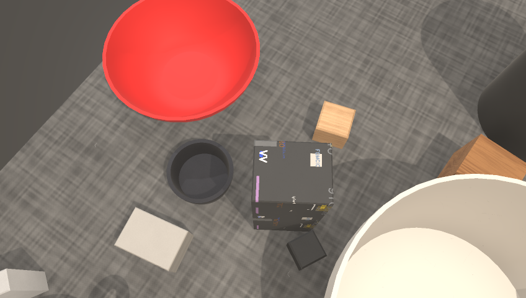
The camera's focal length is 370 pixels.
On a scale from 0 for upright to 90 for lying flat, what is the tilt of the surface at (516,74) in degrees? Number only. 1
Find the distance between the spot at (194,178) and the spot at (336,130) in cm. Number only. 13.3
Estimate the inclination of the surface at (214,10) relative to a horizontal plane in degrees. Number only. 65
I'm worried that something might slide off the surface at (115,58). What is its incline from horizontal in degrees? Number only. 67
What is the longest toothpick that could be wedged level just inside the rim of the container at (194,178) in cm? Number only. 5.0
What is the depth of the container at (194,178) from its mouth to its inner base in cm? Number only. 2.0
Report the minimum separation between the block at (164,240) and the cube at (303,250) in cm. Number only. 7.9
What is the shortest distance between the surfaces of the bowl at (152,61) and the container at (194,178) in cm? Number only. 1.6
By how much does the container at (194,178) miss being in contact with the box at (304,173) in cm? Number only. 1.9
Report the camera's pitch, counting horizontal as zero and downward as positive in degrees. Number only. 70
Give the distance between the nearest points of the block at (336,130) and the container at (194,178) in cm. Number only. 7.8
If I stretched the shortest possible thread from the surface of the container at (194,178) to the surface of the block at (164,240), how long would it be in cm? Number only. 2.1
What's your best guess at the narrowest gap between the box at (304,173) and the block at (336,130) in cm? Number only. 4.5
